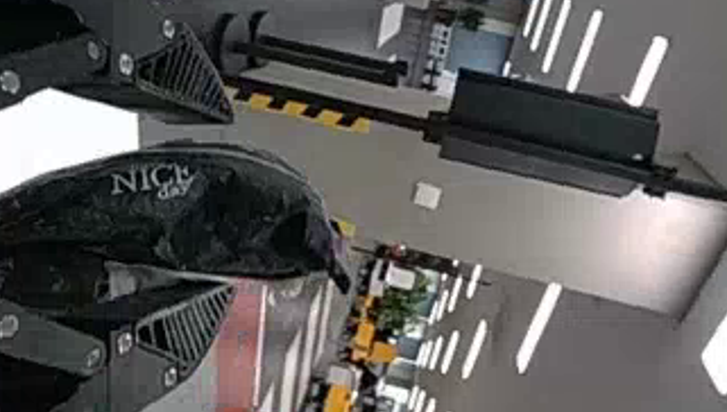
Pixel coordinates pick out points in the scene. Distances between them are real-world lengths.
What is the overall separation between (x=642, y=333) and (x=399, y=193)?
1867mm

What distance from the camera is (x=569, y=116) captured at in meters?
1.62

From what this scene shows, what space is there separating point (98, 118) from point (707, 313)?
282.1cm

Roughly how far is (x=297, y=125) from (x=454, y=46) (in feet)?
35.10

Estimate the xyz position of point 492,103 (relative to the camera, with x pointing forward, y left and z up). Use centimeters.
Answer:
(165.5, -44.4, 35.4)

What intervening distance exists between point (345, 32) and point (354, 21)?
0.31 meters

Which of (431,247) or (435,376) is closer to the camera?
(431,247)

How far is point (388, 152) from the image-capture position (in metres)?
2.53

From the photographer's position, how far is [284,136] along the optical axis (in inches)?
102.63

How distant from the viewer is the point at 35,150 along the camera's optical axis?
534 millimetres

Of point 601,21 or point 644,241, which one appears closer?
point 644,241

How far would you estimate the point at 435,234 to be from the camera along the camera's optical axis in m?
2.67

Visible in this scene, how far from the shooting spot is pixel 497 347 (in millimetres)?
6777

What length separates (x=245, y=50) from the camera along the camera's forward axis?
8.254 feet

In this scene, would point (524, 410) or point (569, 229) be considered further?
point (524, 410)

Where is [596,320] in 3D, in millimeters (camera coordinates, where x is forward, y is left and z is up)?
(3792, -1859, -913)

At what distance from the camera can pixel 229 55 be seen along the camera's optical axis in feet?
8.17

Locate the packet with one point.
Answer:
(275, 213)
